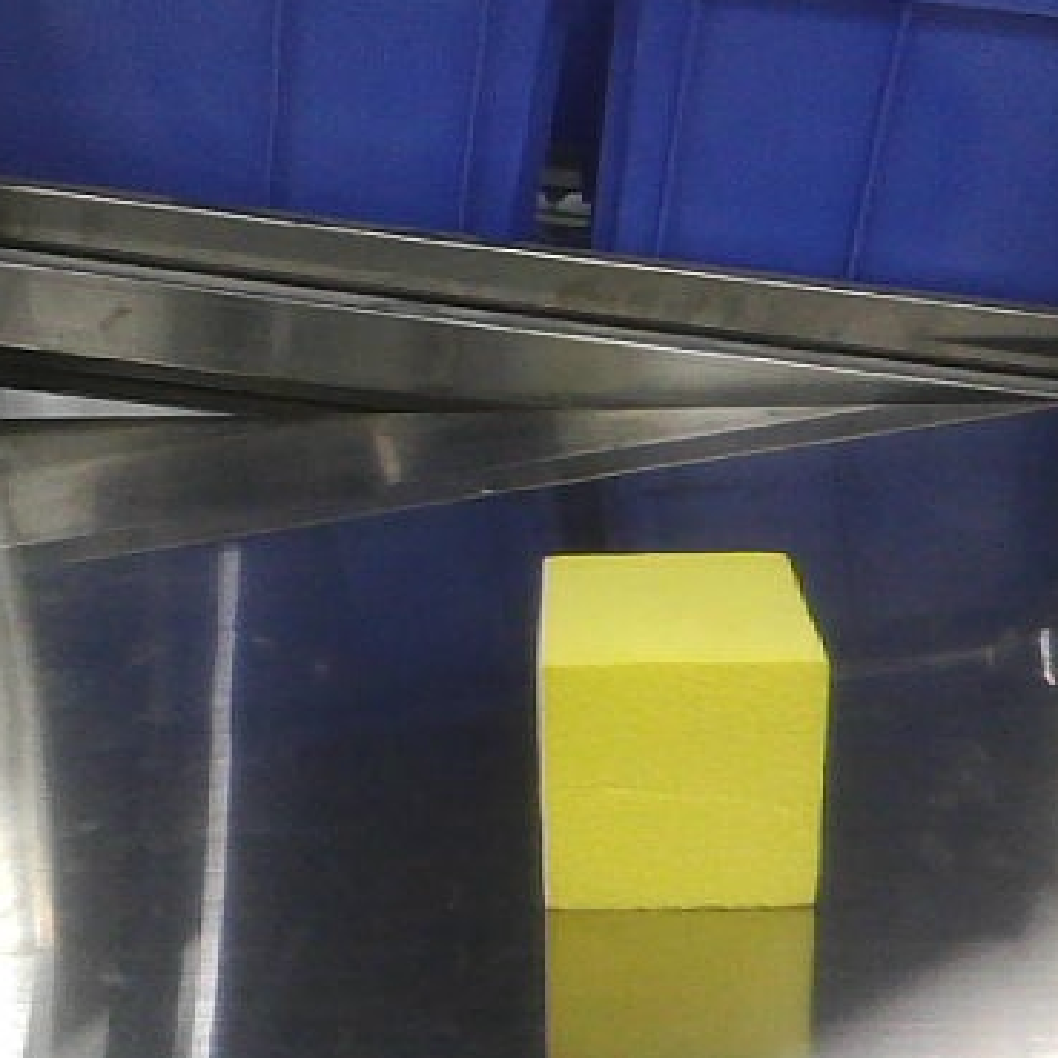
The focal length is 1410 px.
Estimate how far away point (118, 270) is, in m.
0.684
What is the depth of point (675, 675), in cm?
28.7
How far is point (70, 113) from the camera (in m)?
0.717
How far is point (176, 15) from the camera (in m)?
0.702
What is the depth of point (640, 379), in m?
0.672
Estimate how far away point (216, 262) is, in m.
0.686
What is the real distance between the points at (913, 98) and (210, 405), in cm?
39.2
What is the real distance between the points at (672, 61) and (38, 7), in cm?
31.3
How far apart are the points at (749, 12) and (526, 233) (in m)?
0.162
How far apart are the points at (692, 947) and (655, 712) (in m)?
0.057
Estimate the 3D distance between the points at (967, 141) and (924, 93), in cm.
3.2
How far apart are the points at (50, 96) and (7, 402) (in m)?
0.157
